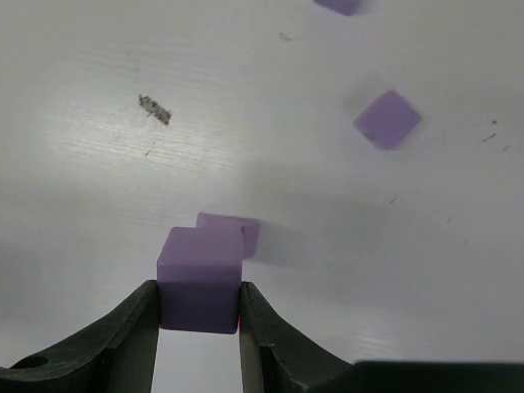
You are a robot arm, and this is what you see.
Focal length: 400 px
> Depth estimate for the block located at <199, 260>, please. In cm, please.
13.1 centimetres
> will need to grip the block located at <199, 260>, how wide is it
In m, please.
0.028 metres
